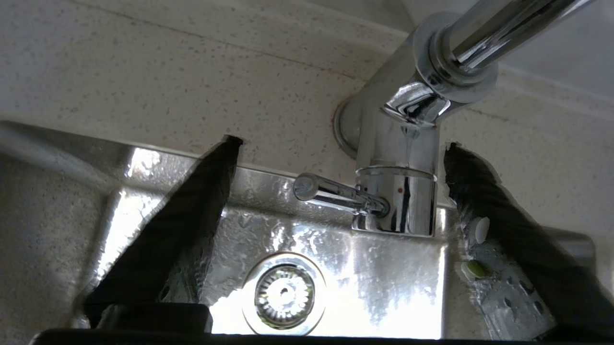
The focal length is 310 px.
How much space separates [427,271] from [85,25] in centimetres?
46.0

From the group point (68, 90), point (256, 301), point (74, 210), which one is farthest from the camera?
point (256, 301)

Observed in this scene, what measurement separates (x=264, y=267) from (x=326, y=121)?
0.243 metres

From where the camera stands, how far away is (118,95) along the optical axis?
210mm

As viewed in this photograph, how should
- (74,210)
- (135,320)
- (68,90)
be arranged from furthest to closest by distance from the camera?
(74,210) > (68,90) > (135,320)

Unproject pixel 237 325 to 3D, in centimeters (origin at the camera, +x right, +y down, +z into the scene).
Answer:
(-8.8, 18.2, 39.5)

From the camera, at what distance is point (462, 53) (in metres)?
0.121

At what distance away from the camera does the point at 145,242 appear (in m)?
0.076

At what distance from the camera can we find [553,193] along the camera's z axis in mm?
267

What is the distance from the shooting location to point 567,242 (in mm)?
290

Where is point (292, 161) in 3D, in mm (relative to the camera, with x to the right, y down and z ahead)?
(-11, -12, 226)

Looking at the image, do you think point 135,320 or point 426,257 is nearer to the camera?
point 135,320

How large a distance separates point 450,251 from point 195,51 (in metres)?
0.415

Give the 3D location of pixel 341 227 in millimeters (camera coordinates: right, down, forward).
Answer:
(45, 66, 434)

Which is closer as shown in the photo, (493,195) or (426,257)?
(493,195)

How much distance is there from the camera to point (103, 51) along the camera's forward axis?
8.26 inches

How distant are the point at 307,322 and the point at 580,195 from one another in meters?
0.322

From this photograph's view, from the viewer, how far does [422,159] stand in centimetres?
16.1

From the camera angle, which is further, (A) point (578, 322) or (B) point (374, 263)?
(B) point (374, 263)

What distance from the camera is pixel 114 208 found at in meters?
0.381

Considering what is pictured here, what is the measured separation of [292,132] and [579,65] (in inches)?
8.08

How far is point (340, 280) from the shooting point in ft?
1.391

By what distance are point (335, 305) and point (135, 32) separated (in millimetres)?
370
